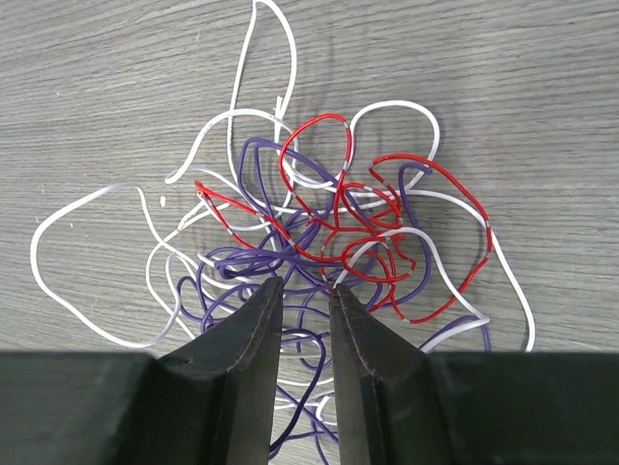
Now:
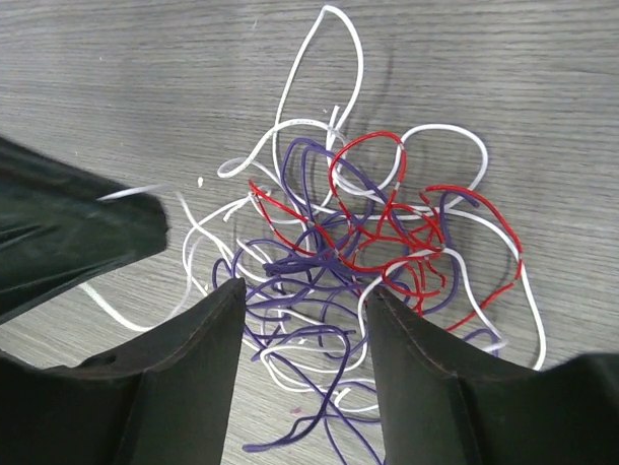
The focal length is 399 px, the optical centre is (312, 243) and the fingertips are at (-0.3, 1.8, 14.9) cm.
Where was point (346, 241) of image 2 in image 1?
[305, 233]
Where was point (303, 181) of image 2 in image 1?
[261, 183]
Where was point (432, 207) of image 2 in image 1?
[389, 186]
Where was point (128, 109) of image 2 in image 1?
[87, 138]
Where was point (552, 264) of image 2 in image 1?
[526, 232]
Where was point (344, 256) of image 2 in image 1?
[302, 248]
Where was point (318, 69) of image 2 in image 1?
[263, 69]
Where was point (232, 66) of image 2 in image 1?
[182, 80]
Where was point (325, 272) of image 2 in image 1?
[293, 274]
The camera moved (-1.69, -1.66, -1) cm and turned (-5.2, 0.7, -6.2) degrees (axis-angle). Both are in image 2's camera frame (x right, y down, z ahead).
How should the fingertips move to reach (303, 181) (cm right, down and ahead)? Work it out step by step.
Same point in image 1: (261, 183)
Lens distortion: small
Corrected for the turn = (261, 183) rotated by (5.2, -0.7, 6.2) degrees = (264, 140)
Shift in y = 140 − 181 = -41 px
Pixels from centre = 140 − 243 = -103 px
Depth = (focal length × move down − pixels from centre × move ahead) / shift = (399 × (-1.66) − (-103) × (-1)) / (-41) = (-662.34 − 103) / (-41) = -765.34 / (-41) = 18.7 cm
Right of the camera = (x − centre x) × depth / focal length = (303 − 312) × 18.7 / 399 = -0.4 cm
Down from the camera = (y − centre y) × depth / focal length = (181 − 243) × 18.7 / 399 = -2.9 cm
From the fingertips = (right, down, depth) − fingertips = (-0.4, -2.9, 18.7) − (-0.3, 1.8, 14.9) = (-0.1, -4.7, 3.8) cm
Between the fingers? no
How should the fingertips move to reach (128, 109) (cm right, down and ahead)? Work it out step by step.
Same point in image 1: (87, 138)
Lens distortion: small
Corrected for the turn = (87, 138) rotated by (5.2, -0.7, 6.2) degrees = (88, 72)
Shift in x = 88 − 128 = -40 px
Pixels from centre = 88 − 312 = -224 px
Depth = (focal length × move right − pixels from centre × move ahead) / shift = (399 × (-1.69) − (-224) × (-1)) / (-40) = (-674.31 − 224) / (-40) = -898.31 / (-40) = 22.5 cm
Right of the camera = (x − centre x) × depth / focal length = (128 − 312) × 22.5 / 399 = -10.4 cm
Down from the camera = (y − centre y) × depth / focal length = (109 − 243) × 22.5 / 399 = -7.6 cm
From the fingertips = (right, down, depth) − fingertips = (-10.4, -7.6, 22.5) − (-0.3, 1.8, 14.9) = (-10.1, -9.4, 7.6) cm
Between the fingers? no
